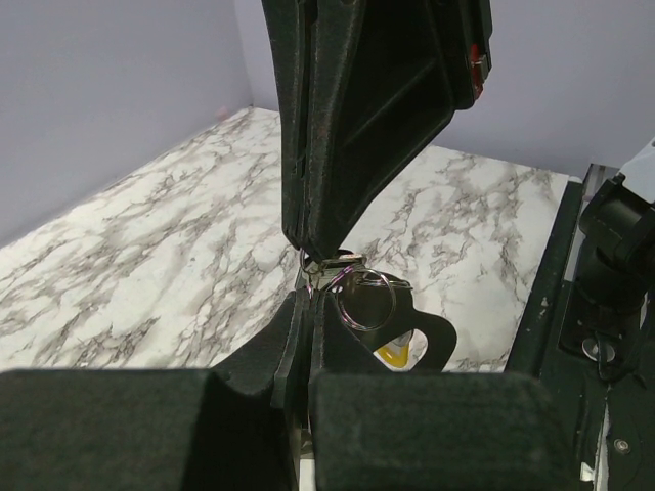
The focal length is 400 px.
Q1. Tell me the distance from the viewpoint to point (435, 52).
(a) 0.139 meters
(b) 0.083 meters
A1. a

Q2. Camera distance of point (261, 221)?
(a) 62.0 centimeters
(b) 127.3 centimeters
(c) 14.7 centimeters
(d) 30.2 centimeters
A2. a

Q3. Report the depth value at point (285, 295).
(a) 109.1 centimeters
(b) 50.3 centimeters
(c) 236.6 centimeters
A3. b

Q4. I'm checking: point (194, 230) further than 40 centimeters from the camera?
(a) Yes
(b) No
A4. a

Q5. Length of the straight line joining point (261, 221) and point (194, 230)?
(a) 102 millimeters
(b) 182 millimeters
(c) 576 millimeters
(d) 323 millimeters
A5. a

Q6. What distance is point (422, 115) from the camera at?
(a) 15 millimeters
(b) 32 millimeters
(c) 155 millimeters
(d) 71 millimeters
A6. c

